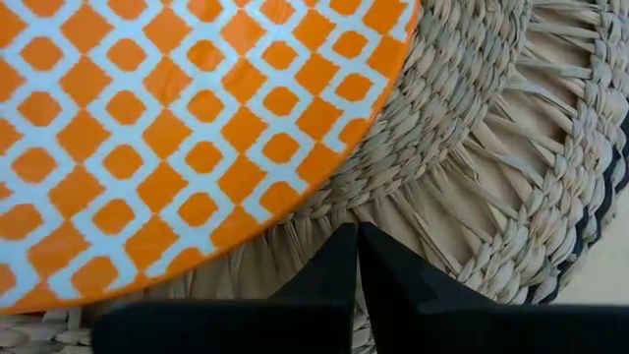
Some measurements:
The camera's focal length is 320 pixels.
From the lens, the mat located at (491, 177) is about 0.124 meters away.
The depth of the surface at (470, 175) is 0.124 meters.
The surface at (576, 214) sits 0.120 meters from the camera.
